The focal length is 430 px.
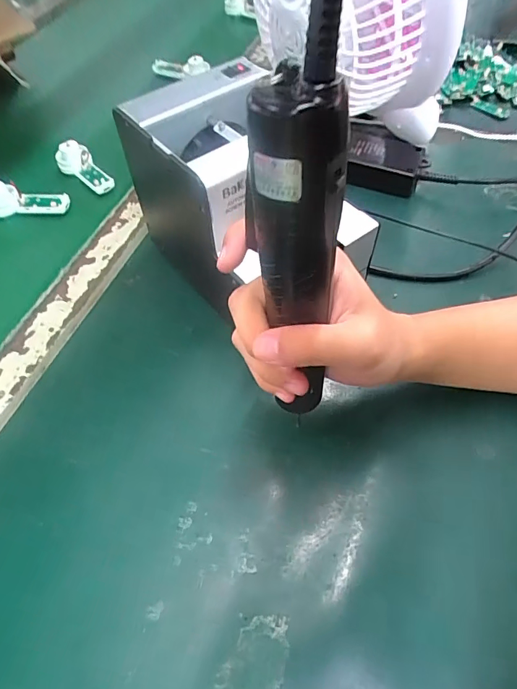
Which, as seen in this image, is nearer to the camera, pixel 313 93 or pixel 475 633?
pixel 313 93

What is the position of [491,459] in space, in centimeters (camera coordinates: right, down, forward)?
(17.3, 8.5, 32.3)

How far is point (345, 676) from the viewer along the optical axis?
254 millimetres

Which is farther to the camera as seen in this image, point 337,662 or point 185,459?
point 185,459

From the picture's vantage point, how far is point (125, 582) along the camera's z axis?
0.932 ft

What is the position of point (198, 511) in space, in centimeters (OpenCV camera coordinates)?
(-4.3, 11.8, 30.8)

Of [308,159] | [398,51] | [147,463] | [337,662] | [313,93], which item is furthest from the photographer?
[398,51]

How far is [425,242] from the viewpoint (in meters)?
0.42

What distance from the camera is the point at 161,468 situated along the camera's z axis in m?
0.32

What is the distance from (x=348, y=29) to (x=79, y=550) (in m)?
0.51

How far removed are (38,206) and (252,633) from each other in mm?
466

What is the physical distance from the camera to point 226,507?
1.015 feet

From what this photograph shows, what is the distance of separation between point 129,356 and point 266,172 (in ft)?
0.83

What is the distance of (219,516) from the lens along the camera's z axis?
1.005 ft

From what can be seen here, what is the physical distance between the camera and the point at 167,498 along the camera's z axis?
31.3 cm

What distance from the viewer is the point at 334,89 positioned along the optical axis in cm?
15.0

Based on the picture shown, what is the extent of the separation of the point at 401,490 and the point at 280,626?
0.12 m

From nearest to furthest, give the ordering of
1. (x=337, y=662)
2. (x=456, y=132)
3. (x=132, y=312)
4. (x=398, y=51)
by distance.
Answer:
1. (x=337, y=662)
2. (x=132, y=312)
3. (x=398, y=51)
4. (x=456, y=132)

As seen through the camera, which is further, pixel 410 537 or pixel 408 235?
pixel 408 235

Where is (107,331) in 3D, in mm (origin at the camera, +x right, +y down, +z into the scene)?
(-137, -12, 395)

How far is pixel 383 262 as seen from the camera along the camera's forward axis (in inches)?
16.65

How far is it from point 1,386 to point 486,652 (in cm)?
39.7

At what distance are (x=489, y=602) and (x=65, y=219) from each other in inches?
20.68
